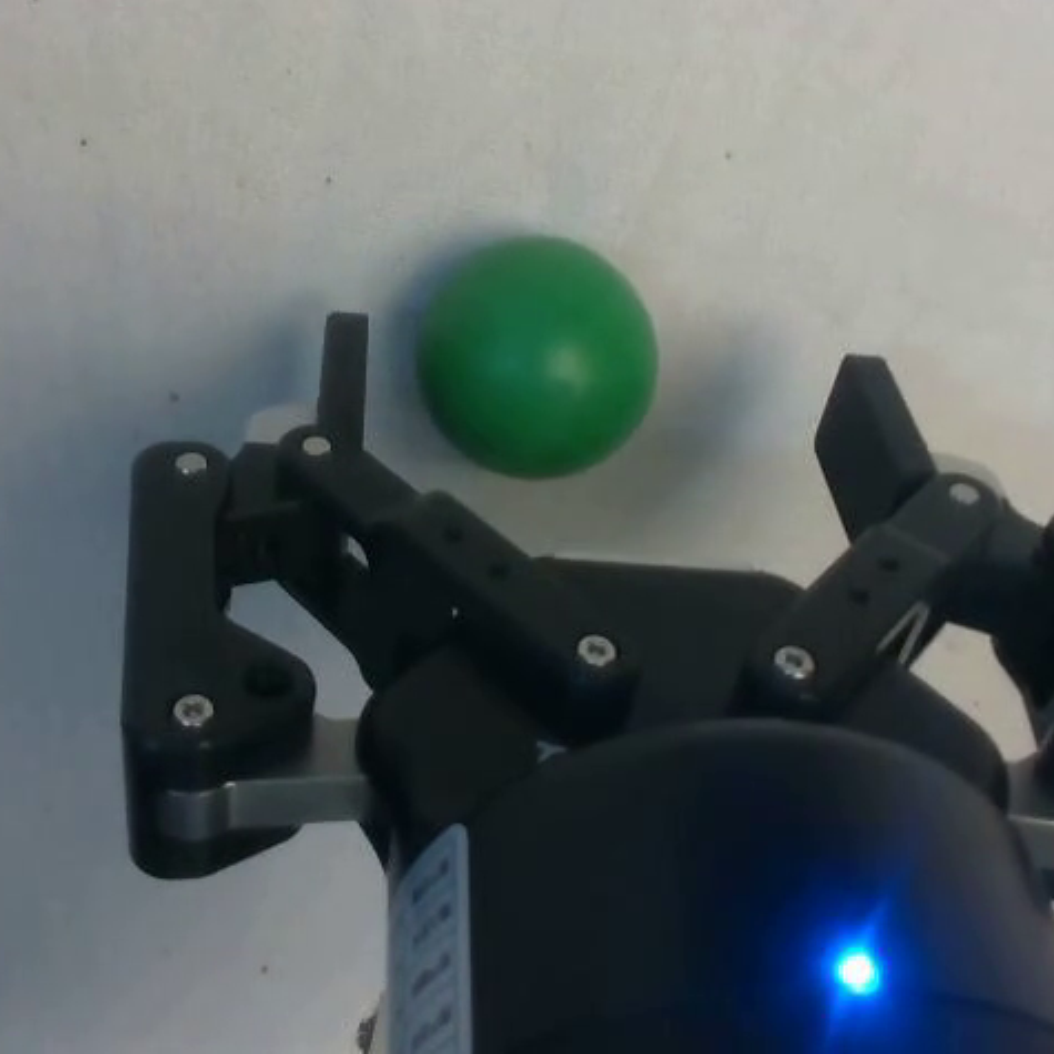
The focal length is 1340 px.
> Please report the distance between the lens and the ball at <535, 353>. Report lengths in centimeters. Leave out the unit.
22.8
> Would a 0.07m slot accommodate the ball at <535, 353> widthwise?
Yes
